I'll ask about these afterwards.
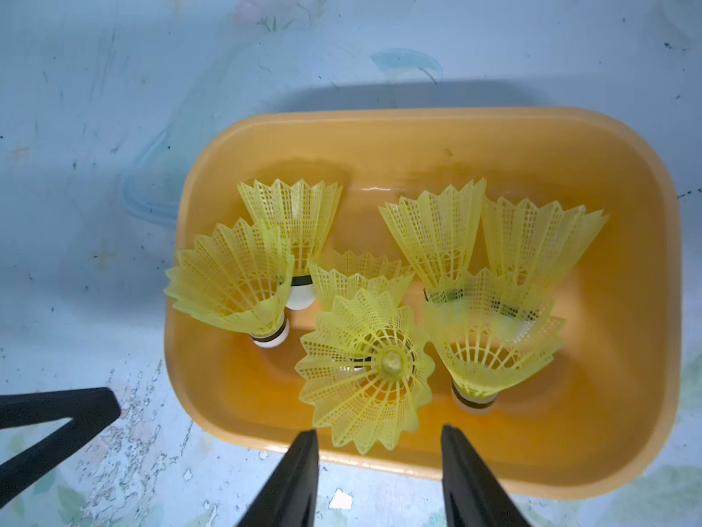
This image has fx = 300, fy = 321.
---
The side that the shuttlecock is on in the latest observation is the left.
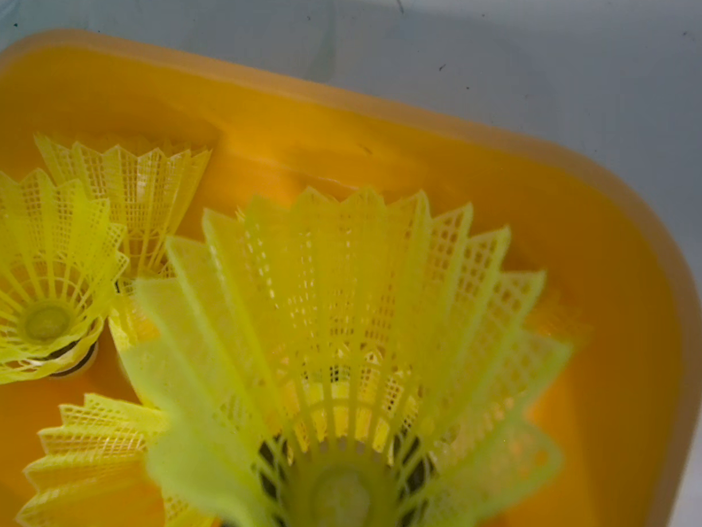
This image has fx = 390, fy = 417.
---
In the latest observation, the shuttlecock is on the left.
